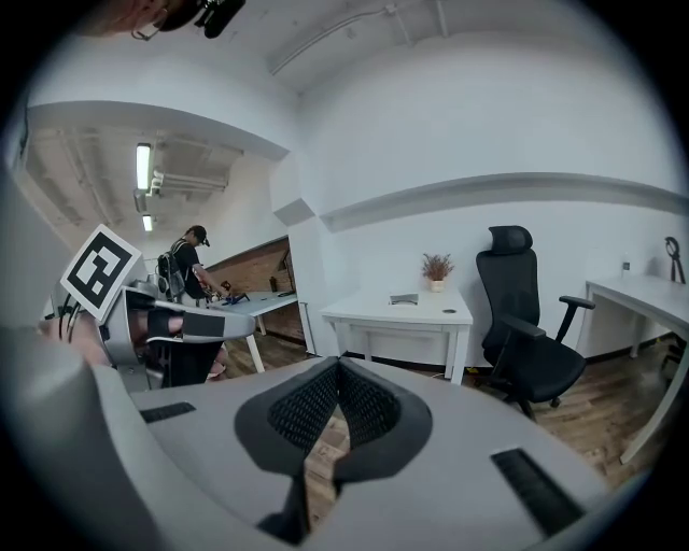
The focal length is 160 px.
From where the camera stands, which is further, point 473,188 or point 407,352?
point 407,352

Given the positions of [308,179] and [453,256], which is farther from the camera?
[308,179]

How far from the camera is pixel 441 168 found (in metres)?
0.848

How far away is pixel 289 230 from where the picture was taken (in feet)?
5.163

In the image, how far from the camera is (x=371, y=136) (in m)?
1.032

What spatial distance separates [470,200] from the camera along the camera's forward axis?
90.3cm

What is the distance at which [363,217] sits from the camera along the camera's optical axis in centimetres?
134.1

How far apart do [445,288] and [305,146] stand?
5.869 ft

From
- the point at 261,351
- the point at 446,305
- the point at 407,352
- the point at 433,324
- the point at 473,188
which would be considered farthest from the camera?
the point at 261,351

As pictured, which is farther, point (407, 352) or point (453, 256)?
point (407, 352)

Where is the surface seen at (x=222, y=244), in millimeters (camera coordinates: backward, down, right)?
(-2656, -610, -2316)

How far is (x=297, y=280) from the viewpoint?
160.3 centimetres

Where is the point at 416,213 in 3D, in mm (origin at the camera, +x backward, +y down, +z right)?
(-1121, -475, 543)

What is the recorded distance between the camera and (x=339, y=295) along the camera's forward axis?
1.535 m

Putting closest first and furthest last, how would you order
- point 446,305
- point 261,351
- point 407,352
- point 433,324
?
point 433,324 → point 446,305 → point 407,352 → point 261,351

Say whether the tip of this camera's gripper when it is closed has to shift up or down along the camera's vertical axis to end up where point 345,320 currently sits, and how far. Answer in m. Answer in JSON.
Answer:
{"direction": "down", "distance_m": 0.193}

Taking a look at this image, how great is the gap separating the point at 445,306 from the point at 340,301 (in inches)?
26.05

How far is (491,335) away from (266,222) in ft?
7.712

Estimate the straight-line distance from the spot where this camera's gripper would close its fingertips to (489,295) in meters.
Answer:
1.046

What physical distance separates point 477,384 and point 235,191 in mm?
3846

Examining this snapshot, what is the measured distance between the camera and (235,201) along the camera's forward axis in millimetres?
2233

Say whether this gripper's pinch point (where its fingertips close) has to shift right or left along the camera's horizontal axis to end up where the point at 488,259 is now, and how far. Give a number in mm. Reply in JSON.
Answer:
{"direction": "right", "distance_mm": 853}

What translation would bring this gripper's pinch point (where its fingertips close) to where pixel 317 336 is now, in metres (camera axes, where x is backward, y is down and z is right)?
(-1.465, 0.547, -0.263)

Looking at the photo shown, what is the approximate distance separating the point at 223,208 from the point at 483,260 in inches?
146.53

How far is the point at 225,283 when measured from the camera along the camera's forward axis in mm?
2725

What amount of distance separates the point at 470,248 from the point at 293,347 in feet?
7.128

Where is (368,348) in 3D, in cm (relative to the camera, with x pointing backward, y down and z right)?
(-143.0, 66.4, 23.0)
